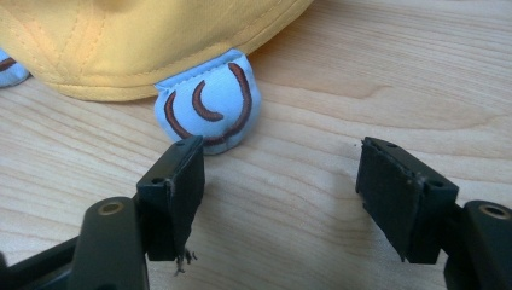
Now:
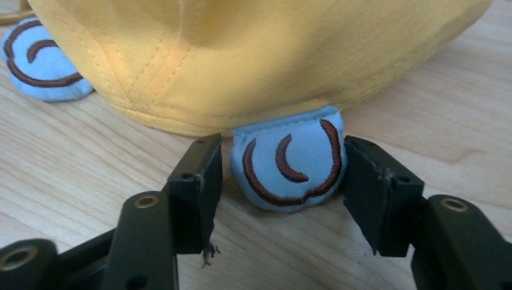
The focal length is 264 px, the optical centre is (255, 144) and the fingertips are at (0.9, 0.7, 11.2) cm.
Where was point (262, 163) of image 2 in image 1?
[182, 108]
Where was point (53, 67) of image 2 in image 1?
out of view
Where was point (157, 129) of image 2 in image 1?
[93, 101]
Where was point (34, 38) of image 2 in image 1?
out of view
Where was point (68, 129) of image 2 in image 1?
[5, 112]
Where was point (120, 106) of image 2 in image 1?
[53, 83]
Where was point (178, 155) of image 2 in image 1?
[113, 121]
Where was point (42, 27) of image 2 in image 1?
out of view
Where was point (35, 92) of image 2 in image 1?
out of view
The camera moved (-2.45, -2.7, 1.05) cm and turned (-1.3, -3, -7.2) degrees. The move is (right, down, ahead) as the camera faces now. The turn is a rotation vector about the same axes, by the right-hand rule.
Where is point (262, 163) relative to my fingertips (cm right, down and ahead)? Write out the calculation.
Match in image 1: (182, 108)
Lens distortion: small
Without the rotation = (182, 108) rotated by (1.3, 3, 7.2) degrees = (202, 94)
Shift in y = 94 - 163 = -69 px
Pixels from centre = 94 - 144 = -50 px
Depth = (focal length * move down - pixels from centre * move ahead) / shift = (264 * (-2.7) - (-50) * 1.05) / (-69) = (-712.8 - (-52.5)) / (-69) = -660.3 / (-69) = 9.6 cm
Right of the camera = (x - centre x) * depth / focal length = (262 - 255) * 9.6 / 264 = 0.3 cm
Down from the camera = (y - centre y) * depth / focal length = (163 - 144) * 9.6 / 264 = 0.7 cm
Offset = (right, down, depth) - fingertips = (0.3, 0.7, 9.6) - (0.9, 0.7, 11.2) = (-0.6, 0.0, -1.6) cm
If I closed now, would that point be between the fingertips? yes
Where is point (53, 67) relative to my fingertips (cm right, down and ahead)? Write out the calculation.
Match in image 1: out of view, so can't triangulate
Depth ~ 12.8 cm
Right of the camera = (x - centre x) * depth / focal length = (53 - 255) * 12.8 / 264 = -9.8 cm
Down from the camera = (y - centre y) * depth / focal length = (67 - 144) * 12.8 / 264 = -3.7 cm
Offset = (right, down, depth) - fingertips = (-9.8, -3.7, 12.8) - (0.9, 0.7, 11.2) = (-10.7, -4.4, 1.6) cm
If I closed now, would that point be between the fingertips? no
